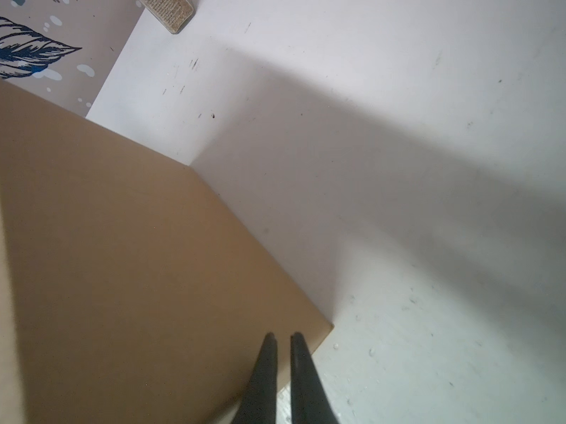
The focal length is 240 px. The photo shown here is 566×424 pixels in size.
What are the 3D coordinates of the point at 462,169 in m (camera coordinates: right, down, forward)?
(0.121, -0.027, 0.160)

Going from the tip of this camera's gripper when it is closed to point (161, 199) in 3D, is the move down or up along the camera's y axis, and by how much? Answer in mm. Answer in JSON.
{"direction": "up", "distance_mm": 57}

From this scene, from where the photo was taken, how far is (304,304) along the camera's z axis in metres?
0.178

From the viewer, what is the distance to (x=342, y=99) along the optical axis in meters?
0.211

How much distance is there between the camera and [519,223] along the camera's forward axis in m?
0.141

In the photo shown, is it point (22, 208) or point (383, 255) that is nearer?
point (22, 208)

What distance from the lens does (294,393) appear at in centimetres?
6.6

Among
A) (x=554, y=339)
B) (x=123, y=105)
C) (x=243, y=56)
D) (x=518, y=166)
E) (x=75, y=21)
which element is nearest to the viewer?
(x=554, y=339)

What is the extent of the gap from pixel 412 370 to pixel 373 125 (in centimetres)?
16.6

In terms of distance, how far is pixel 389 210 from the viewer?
0.175 metres

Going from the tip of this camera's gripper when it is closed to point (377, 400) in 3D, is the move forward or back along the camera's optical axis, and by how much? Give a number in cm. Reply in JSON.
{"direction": "forward", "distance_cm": 6.1}

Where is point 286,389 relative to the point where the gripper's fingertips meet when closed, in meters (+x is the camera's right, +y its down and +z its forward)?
(0.003, 0.077, 0.087)

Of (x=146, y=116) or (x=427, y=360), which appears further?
(x=146, y=116)

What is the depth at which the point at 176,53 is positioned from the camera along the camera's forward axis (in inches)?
13.95

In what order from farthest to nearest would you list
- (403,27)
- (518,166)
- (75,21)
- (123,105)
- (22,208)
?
(75,21) → (123,105) → (403,27) → (518,166) → (22,208)

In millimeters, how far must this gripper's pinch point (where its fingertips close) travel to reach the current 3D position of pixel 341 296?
96

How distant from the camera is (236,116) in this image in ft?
0.880

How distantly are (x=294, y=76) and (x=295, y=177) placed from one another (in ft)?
0.339

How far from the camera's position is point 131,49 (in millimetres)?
428

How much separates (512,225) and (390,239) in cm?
6.8

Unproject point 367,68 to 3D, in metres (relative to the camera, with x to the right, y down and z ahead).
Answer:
(0.074, -0.118, 0.207)

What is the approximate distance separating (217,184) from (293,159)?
0.299ft

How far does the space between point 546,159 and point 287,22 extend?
0.258 m

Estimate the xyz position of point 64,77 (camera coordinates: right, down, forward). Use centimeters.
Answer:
(-42.7, -24.6, 46.2)

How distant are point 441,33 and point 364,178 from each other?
12.2 centimetres

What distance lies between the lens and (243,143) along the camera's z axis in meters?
0.255

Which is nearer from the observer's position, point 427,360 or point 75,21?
point 427,360
